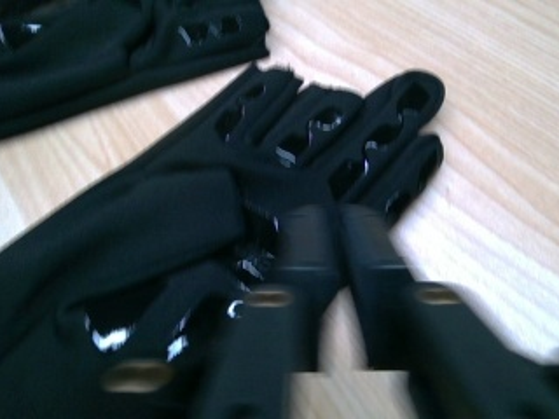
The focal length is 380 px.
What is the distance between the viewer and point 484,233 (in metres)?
0.14

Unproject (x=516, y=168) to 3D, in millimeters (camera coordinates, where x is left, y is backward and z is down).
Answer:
(-99, -153, -17)

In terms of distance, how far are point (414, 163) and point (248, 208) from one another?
0.217 ft

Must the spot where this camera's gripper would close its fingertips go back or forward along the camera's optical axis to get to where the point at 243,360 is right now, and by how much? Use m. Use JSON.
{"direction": "back", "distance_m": 0.059}

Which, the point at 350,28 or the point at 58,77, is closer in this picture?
the point at 58,77

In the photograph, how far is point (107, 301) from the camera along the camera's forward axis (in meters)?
0.11

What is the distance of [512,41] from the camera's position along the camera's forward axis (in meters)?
0.19

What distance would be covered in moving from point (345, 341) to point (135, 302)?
6.3 cm

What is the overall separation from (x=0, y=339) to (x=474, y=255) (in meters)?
0.15

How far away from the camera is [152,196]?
5.21 inches

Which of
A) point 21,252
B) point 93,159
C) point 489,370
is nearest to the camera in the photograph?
point 489,370

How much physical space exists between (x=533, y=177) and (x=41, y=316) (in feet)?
0.60

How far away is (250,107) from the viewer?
0.16 meters

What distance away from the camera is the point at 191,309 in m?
0.11

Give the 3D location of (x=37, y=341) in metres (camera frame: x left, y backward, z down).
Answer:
(0.065, -0.106, 0.036)

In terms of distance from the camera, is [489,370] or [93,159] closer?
[489,370]

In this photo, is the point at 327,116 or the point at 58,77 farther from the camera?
the point at 58,77

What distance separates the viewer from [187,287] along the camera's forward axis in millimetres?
113

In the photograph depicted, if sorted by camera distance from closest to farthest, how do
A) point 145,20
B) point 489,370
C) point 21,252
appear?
point 489,370 → point 21,252 → point 145,20

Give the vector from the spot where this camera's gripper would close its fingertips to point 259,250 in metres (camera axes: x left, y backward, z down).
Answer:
(0.021, -0.011, 0.007)

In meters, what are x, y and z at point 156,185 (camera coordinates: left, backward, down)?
(0.044, -0.140, -0.009)

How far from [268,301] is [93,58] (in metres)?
0.17

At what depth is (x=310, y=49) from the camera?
7.78 inches

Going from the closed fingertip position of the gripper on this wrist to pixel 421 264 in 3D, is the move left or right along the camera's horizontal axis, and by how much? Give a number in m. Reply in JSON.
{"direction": "right", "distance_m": 0.037}

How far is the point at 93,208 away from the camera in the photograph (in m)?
0.14

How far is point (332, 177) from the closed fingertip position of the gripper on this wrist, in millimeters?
33

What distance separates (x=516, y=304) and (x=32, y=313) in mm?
153
